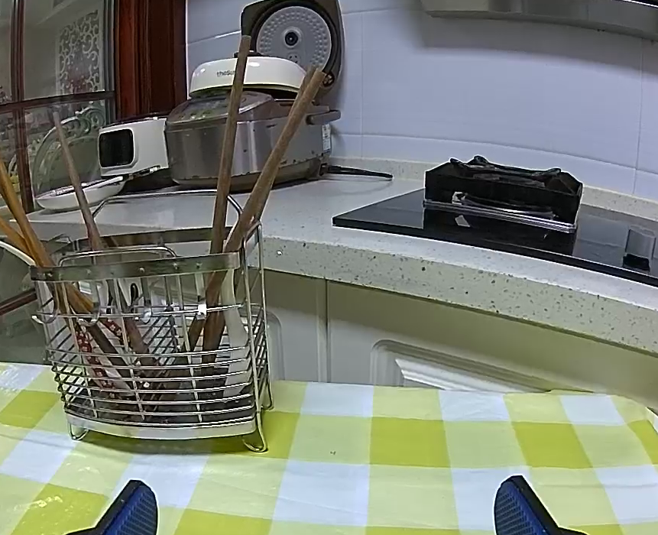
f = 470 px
camera to the point at (338, 515) distance pls
Report lengths in m.
=> 0.250 meters
Which one is closer up, the point at (195, 503) or the point at (626, 319)?
=> the point at (195, 503)
does the point at (489, 194) exceed 0.9 meters in distance from the camera
Reply YES or NO.
=> NO
Distance of the point at (257, 438) from the lens? Report lengths in m.
=> 0.318 meters
how far away is the point at (195, 503) from the point at (338, 515)
Report lengths in m.
=> 0.090 meters
Distance of the point at (626, 319) relative to the point at (198, 513)? Report lengths in m.
=> 0.356 meters
What's the range from the camera to the point at (607, 500)? Report lengths in m.
=> 0.247 meters
Find the depth of the point at (198, 513). Report lengths in m.
=> 0.249 meters
